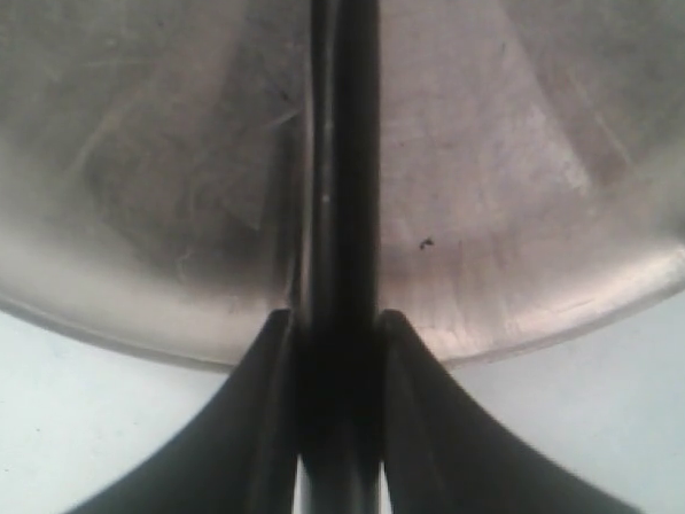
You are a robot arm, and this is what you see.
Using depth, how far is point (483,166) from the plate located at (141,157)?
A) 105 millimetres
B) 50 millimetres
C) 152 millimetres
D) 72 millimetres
D)
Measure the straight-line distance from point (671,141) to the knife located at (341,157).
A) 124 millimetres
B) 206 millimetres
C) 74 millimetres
C)
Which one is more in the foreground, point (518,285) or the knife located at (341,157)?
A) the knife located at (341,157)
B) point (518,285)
A)
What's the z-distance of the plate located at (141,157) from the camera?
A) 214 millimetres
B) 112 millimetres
B)
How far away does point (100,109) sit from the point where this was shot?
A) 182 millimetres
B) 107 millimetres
B)
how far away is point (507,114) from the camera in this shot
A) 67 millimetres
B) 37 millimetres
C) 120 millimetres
C)
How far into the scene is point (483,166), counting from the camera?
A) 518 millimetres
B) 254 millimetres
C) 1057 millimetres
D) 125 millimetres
D)
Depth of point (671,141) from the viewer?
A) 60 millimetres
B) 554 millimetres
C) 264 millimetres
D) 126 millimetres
D)
